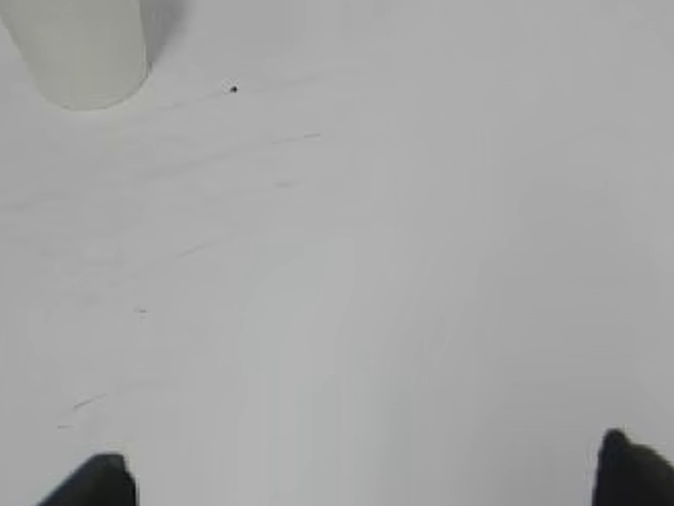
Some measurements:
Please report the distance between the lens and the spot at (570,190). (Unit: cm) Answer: 43.8
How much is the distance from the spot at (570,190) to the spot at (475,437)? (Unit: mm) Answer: 130
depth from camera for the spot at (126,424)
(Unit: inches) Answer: 14.8
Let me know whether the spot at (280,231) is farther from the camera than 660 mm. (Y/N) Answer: N
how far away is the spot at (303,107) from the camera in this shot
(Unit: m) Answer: 0.477
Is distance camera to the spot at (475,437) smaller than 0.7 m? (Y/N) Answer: Y
